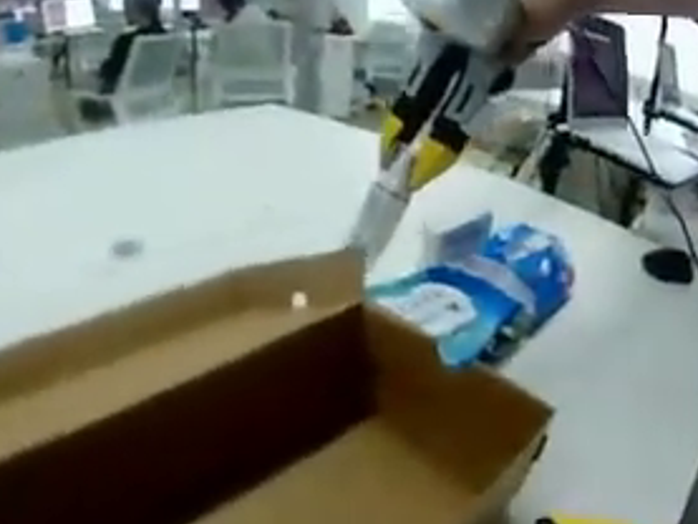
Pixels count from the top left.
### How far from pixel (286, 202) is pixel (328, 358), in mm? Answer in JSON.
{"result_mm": 435}

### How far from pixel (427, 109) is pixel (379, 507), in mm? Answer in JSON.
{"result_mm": 311}

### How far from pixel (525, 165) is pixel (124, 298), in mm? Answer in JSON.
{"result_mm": 2446}

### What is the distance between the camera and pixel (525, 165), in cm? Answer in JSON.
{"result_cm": 259.3}

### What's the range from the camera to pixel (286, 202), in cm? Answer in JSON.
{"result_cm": 75.5}

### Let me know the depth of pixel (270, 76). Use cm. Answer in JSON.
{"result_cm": 336.9}

